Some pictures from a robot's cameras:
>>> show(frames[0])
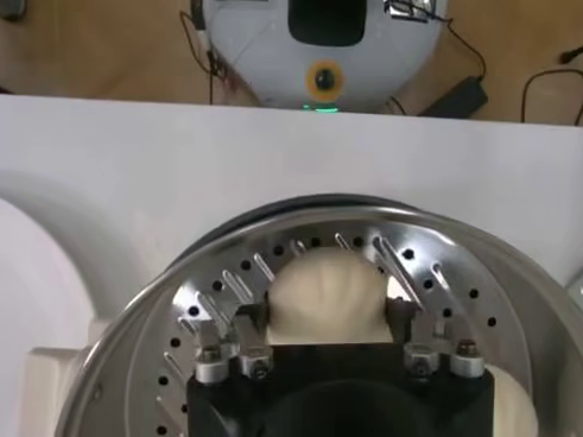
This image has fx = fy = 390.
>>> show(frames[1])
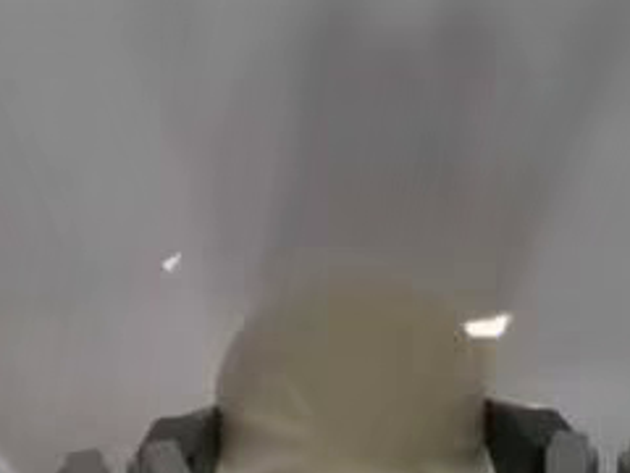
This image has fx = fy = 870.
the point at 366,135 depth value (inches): 10.1
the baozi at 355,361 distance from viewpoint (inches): 9.0
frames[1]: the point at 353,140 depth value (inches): 10.1
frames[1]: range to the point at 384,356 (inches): 9.0
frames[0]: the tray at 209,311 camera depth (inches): 10.2
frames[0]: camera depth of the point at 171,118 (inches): 15.5
